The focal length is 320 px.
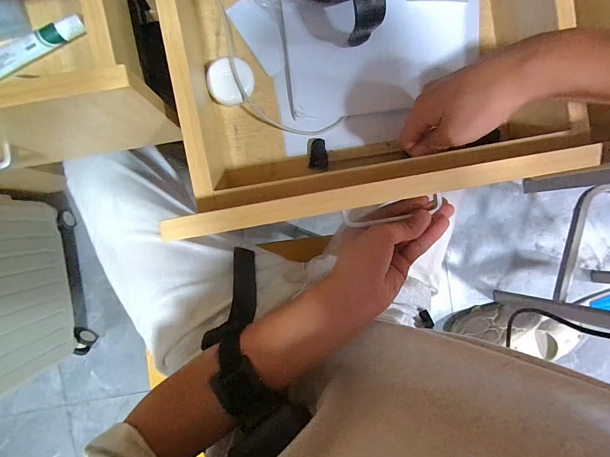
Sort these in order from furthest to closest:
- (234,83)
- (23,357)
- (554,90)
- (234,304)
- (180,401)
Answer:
(23,357) > (234,304) > (234,83) > (180,401) > (554,90)

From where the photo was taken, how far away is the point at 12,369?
68.4 centimetres

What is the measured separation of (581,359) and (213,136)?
4.127 feet

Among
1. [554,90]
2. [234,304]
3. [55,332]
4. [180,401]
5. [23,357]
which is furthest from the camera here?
[55,332]

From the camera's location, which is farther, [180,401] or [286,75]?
[286,75]

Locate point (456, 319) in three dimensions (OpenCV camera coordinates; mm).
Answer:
(456, 274, 970)

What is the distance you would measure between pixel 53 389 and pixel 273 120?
110.0 centimetres

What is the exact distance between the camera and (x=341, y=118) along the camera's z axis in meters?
0.362

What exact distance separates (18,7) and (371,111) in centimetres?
38.4

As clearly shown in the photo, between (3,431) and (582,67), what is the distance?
57.44 inches

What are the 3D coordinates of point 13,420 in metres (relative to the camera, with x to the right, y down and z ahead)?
(-0.864, 0.572, 0.951)

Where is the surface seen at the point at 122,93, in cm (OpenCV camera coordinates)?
(-14.0, -10.3, 24.9)

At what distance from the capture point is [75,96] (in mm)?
234

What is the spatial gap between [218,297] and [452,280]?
2.646 ft

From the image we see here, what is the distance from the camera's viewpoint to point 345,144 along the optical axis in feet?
1.202

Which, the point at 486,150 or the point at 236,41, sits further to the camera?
the point at 236,41

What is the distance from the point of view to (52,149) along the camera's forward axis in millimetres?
337

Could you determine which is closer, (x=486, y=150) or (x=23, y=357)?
(x=486, y=150)

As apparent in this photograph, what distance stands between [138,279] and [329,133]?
29.3 cm

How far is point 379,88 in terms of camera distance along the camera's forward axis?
356mm

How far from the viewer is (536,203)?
38.40 inches

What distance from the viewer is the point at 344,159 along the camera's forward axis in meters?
0.364

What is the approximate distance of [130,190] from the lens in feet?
1.422
